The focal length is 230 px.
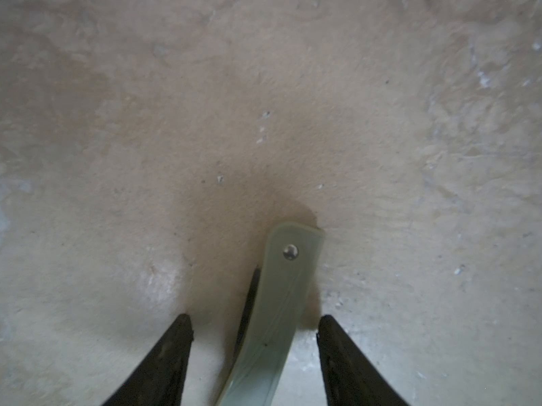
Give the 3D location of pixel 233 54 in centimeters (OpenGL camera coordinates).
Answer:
(-1.4, 5.1, -8.2)

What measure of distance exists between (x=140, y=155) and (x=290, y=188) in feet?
0.194

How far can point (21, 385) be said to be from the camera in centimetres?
9.1

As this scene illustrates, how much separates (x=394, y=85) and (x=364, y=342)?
10.2 cm

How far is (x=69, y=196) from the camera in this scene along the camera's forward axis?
3.25 inches

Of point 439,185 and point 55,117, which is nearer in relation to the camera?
point 55,117

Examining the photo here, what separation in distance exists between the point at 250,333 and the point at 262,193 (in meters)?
0.051

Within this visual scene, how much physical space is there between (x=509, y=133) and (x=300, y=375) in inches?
5.09

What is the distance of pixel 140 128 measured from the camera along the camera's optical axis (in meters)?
0.082

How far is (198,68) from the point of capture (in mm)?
81

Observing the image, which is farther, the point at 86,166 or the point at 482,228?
the point at 482,228

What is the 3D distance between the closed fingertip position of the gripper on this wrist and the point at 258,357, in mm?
10

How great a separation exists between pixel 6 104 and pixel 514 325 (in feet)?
0.748

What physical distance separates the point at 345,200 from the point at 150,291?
8.7cm

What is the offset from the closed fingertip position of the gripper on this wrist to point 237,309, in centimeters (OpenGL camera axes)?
(-0.8, 0.7, 0.0)

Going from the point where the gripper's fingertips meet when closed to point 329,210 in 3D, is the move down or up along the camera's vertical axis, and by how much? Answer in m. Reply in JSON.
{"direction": "up", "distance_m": 0.047}

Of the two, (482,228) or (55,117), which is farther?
(482,228)

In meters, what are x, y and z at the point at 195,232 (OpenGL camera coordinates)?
(-0.031, -0.011, -0.090)

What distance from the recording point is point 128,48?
7.8 cm

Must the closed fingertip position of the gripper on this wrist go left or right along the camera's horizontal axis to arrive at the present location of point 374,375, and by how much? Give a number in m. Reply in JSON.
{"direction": "right", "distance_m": 0.036}

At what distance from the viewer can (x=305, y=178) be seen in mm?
92

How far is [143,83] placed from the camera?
80mm

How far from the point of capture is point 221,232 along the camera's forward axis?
0.298 feet

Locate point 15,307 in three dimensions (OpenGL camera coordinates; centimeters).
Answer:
(-10.5, -4.0, -8.6)

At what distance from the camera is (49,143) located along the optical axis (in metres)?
0.079
